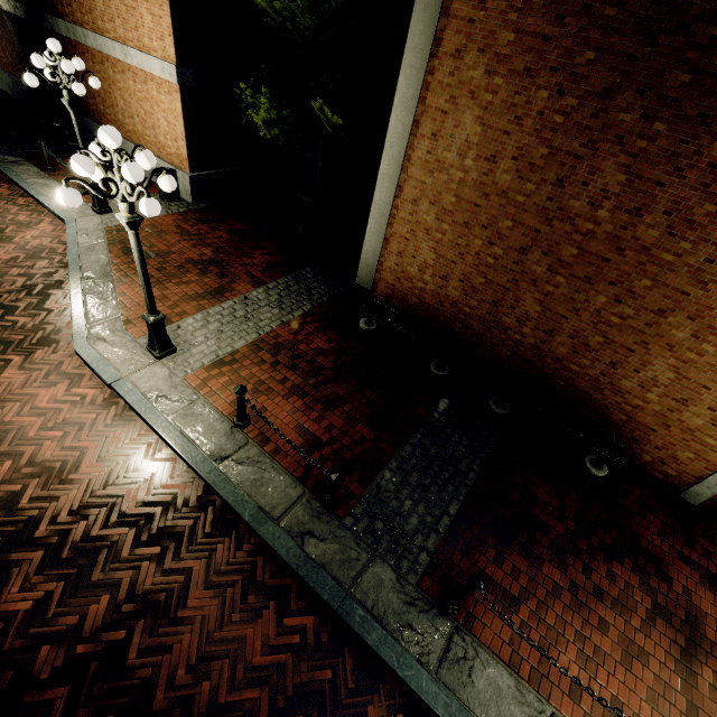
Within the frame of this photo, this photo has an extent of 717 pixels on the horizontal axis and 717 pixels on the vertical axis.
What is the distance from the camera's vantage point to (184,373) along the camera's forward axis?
21.4 feet

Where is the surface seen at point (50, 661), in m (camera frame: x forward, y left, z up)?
(3.69, 3.17, -3.12)

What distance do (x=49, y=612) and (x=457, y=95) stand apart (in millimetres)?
8956

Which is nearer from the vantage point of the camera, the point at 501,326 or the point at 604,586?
the point at 604,586

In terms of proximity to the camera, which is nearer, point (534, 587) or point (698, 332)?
point (534, 587)

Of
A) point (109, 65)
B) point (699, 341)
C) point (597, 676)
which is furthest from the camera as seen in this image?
point (109, 65)

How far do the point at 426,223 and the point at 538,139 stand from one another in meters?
2.32

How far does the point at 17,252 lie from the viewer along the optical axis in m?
8.32

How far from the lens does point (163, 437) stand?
5543mm

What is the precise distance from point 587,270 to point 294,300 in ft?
19.9

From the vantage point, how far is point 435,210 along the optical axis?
7.02 metres

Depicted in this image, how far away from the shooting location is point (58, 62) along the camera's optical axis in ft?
25.8

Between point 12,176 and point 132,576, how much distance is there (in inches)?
495

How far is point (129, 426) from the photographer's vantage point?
5.73 m

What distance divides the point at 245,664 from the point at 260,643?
0.22 metres

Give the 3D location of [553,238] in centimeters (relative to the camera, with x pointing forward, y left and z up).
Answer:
(603, -329, 202)

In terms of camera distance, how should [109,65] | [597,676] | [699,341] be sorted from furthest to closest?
1. [109,65]
2. [699,341]
3. [597,676]

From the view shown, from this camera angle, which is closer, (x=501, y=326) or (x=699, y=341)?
(x=699, y=341)

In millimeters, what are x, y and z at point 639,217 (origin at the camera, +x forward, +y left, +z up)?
(5254, -4113, 2061)

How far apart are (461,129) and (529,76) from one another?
1.16 metres

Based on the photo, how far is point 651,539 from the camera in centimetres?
590

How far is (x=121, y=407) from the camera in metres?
5.95

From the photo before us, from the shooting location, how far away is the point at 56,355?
645 cm
